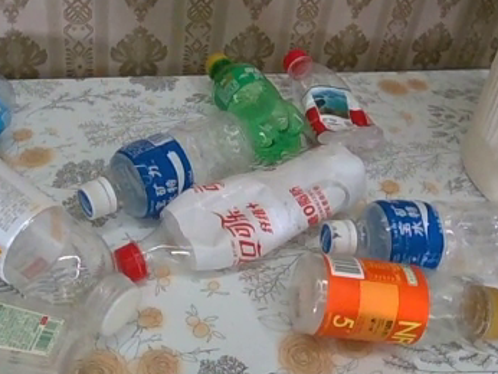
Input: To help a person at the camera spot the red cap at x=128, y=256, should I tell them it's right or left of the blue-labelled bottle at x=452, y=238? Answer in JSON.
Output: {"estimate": "left"}
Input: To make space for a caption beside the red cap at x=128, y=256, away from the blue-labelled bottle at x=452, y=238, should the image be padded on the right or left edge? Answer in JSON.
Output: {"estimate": "left"}
